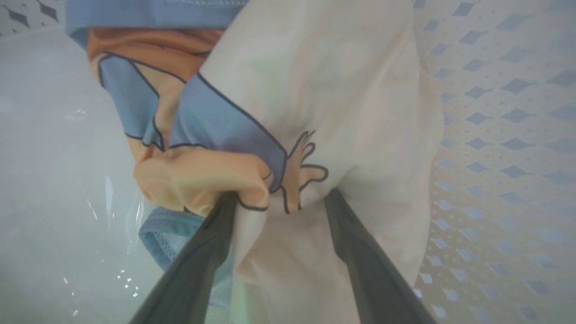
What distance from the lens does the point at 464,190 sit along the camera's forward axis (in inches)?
7.08

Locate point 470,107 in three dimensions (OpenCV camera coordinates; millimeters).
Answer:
(143, -38, 166)

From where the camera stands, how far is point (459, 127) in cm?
16.8

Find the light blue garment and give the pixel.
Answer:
(216, 131)

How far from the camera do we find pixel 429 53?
15.6 cm

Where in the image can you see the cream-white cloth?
(351, 99)

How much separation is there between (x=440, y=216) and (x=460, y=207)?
19 mm

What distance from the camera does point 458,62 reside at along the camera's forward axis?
16.5cm

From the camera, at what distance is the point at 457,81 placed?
16.6 cm

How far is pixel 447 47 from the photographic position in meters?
0.161

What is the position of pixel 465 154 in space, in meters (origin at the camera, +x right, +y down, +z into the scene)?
(0.144, -0.002, 0.172)

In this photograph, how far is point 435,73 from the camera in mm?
159

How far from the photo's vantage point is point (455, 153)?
172mm
